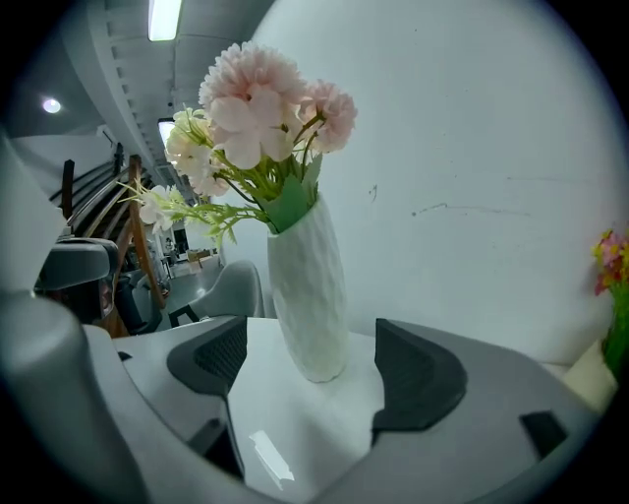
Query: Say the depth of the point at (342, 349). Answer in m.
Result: I'd say 0.139 meters.
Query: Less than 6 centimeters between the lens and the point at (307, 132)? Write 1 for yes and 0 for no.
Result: 0
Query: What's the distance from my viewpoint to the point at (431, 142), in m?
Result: Somewhere near 0.123 meters.
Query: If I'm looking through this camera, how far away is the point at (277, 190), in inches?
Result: 3.8 inches.
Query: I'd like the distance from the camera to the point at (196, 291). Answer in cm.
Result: 283.0 centimeters, roughly.
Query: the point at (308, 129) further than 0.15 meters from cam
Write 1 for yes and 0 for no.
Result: 0
